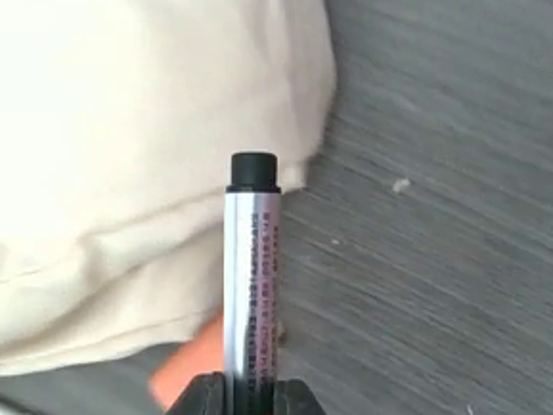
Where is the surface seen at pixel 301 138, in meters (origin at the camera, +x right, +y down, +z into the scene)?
(0.007, -0.019, 0.217)

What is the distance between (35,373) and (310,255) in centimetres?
10.5

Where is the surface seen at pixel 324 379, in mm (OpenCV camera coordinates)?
(16, 56, 242)

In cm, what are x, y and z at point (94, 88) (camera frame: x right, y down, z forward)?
(-5.2, -3.4, 22.1)

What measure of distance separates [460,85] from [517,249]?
57mm

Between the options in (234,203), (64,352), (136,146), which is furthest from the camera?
(64,352)

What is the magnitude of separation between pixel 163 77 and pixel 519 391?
143 millimetres

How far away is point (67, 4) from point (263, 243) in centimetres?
12.4

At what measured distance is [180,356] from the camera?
235 millimetres

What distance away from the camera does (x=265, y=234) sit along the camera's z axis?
0.467 feet

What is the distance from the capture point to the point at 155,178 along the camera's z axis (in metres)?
0.210

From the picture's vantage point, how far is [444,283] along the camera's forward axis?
0.791 feet

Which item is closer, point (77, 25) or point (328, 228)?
point (77, 25)

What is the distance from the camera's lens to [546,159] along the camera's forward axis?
244mm

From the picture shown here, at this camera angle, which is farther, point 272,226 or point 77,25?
point 77,25

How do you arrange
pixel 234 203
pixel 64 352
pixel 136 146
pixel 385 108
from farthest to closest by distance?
pixel 385 108 → pixel 64 352 → pixel 136 146 → pixel 234 203

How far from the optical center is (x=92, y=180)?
0.216 metres

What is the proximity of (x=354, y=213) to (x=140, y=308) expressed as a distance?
7.8cm

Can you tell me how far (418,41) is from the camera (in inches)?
10.19

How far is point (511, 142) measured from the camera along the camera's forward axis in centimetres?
24.7

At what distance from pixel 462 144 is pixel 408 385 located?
8.0cm

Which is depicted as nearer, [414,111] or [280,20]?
[280,20]

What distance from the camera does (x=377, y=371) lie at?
23.9cm
